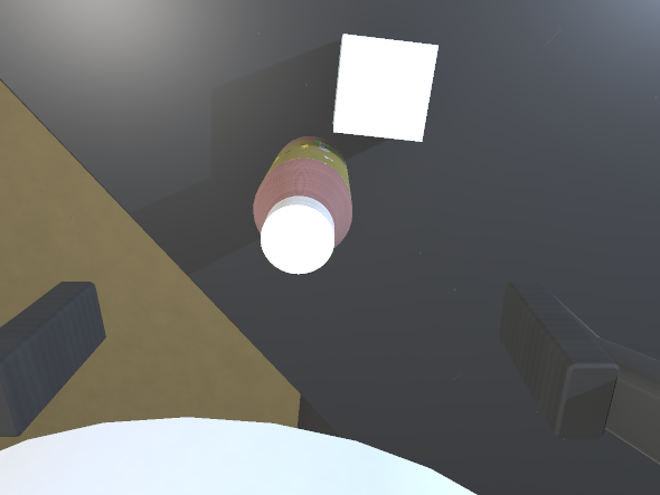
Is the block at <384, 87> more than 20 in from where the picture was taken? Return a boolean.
false
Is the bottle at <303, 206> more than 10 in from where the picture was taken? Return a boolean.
false
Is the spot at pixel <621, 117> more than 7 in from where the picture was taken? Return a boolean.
true
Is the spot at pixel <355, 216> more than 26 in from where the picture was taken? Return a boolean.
false
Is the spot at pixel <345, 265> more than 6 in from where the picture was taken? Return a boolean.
true
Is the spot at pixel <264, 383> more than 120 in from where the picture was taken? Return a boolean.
false
